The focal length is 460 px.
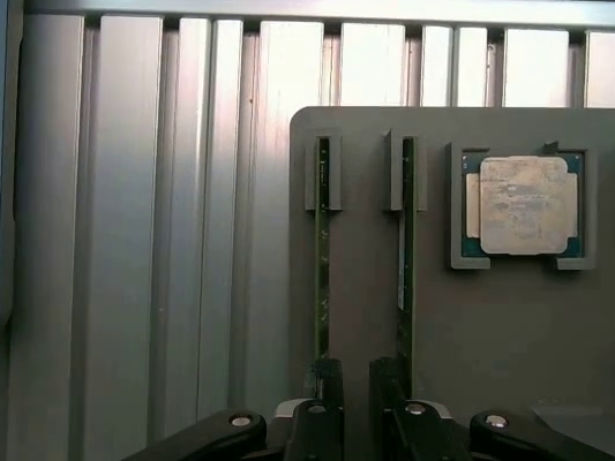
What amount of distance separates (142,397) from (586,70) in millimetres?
270

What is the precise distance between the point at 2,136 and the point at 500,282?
23.3 centimetres

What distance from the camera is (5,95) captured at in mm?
201

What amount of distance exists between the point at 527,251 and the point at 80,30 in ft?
0.78

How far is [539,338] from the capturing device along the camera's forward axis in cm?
20.9

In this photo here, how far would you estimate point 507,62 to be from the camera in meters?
0.21

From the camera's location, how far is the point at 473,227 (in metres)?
0.20

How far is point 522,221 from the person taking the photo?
19.5 cm

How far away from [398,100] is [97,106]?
14.9cm

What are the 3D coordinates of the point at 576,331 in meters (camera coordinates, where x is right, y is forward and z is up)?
(0.126, 0.208, -0.047)

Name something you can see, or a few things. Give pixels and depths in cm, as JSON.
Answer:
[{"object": "ram", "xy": [323, 270], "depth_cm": 20.7}]

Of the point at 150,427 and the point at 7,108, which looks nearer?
the point at 7,108

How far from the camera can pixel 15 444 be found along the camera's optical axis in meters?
0.23

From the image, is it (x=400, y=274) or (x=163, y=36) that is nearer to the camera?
(x=400, y=274)

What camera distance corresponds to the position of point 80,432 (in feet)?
0.76

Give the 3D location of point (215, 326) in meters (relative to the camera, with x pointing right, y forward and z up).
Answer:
(-0.045, 0.225, -0.047)

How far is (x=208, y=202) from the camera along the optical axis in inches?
8.84
